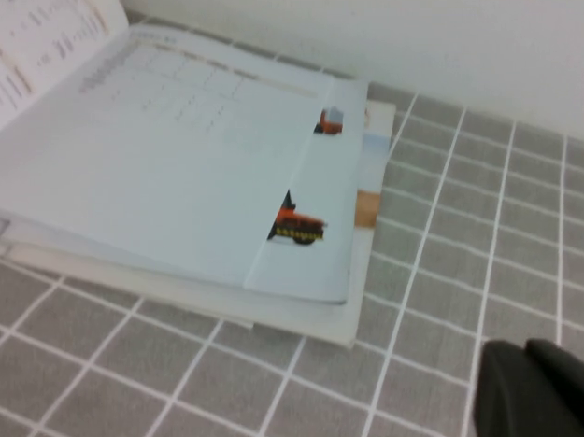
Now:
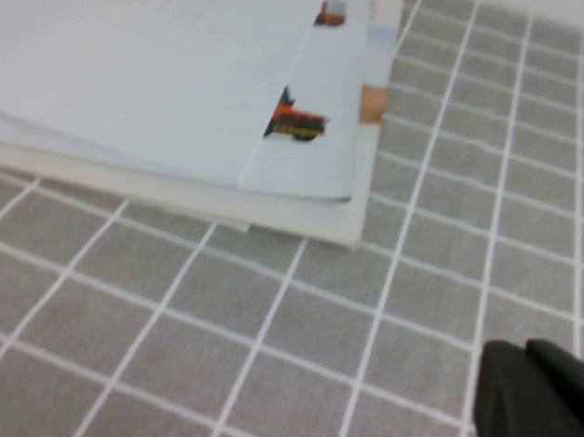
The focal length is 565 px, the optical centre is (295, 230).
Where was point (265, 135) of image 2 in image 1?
[269, 238]
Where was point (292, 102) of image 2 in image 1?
[293, 206]
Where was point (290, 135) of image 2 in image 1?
[291, 239]
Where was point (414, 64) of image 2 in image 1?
[407, 170]
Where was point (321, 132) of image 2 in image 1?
[320, 235]
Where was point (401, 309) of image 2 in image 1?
[393, 406]
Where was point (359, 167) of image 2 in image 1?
[355, 268]
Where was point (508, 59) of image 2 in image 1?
[493, 164]
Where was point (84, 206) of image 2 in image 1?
[105, 303]
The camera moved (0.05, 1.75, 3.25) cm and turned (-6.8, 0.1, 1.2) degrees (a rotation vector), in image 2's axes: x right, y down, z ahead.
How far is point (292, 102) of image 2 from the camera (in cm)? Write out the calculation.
In image 1: (293, 206)
Lens distortion: small
With the camera's turn undone = (293, 206) rotated by (6.8, -0.1, -1.2) degrees = (291, 138)
Disparity in y = 138 − 102 = 36 px
Pixels from centre = 138 − 230 = -92 px
Depth = (focal length × move down − pixels from centre × move ahead) / disparity = (565 × 1.75 − (-92) × 3.25) / 36 = (988.75 − (-299)) / 36 = 1287.75 / 36 = 35.8 cm
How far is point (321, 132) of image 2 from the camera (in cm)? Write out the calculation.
In image 1: (320, 235)
Lens distortion: small
With the camera's turn undone = (320, 235) rotated by (6.8, -0.1, -1.2) degrees = (319, 167)
Disparity in y = 167 − 132 = 35 px
Pixels from centre = 167 − 230 = -63 px
Depth = (focal length × move down − pixels from centre × move ahead) / disparity = (565 × 1.75 − (-63) × 3.25) / 35 = (988.75 − (-204.75)) / 35 = 1193.5 / 35 = 34.1 cm
